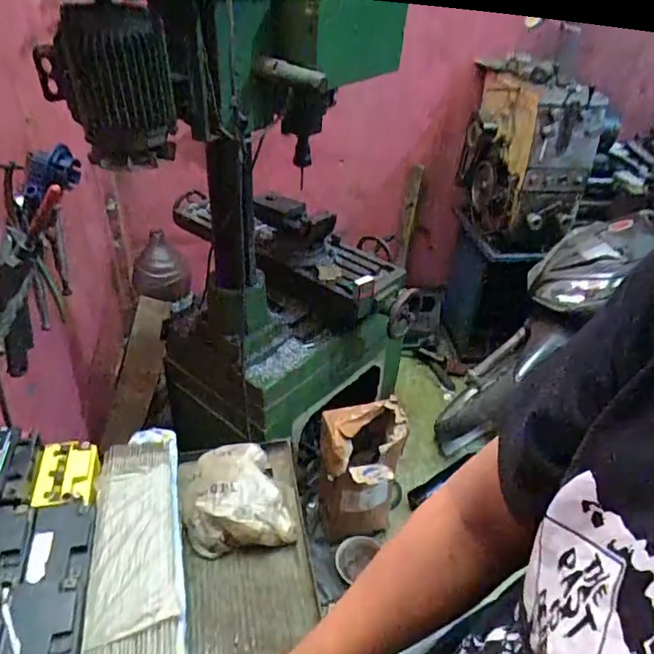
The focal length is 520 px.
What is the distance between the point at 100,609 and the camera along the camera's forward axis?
1.954 feet

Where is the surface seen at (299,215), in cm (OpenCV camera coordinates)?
(-7.6, -30.7, 143.7)

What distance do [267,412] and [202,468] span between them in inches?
22.37

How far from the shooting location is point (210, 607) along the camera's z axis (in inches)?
26.99

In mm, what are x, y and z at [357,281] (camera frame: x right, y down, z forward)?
(77, -117, 1321)

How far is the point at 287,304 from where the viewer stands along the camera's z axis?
4.565ft

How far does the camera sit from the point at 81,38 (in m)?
0.763

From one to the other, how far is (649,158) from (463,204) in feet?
1.954

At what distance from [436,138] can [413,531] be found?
207.0 cm

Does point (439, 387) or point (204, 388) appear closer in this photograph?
point (204, 388)

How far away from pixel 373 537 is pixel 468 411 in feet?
1.671

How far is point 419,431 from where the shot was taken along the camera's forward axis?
6.235 feet

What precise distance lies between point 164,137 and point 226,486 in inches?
23.15

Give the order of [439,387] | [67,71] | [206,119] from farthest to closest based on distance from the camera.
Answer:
[439,387], [206,119], [67,71]

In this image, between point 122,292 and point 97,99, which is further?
point 122,292

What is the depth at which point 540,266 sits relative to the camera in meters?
1.558

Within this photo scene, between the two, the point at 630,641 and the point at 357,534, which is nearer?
the point at 630,641

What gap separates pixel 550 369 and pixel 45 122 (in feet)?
5.101

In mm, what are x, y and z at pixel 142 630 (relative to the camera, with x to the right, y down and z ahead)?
(-206, 340, 580)

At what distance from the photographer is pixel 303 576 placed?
0.709 m

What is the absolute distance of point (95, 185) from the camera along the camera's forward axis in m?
1.865

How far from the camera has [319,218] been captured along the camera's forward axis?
4.614 feet

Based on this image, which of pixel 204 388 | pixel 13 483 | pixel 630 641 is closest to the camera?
pixel 630 641
